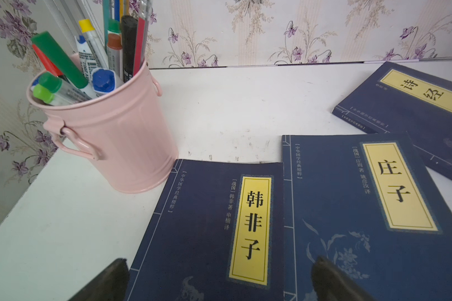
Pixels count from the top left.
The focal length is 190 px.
what depth is the pink pen bucket seen at x=119, y=134 at
Around 16.2 centimeters

Which way and how far, horizontally and vertically, to line the fingers up with the pink pen bucket seen at x=119, y=134?
8.9 centimeters left / 3.4 centimeters up

